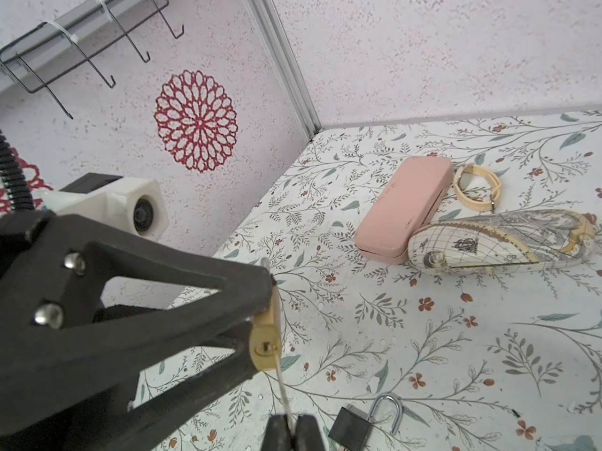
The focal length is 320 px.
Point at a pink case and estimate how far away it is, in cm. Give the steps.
Position in the image: (407, 202)
Edge pixels: (373, 259), (432, 156)
Size in pixels = √((432 - 373)² + (259 - 156)²) = 119 px
Real size ≈ 16.5 cm
Distance from the camera = focal length · real size / size in pixels = 320 · 16.5 / 119 = 44.4 cm
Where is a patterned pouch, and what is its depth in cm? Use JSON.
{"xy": [539, 239], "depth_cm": 28.8}
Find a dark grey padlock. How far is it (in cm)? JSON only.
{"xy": [351, 429], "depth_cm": 28.4}
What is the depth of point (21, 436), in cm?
8.7
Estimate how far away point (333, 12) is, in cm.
57.1
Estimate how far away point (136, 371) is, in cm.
9.0
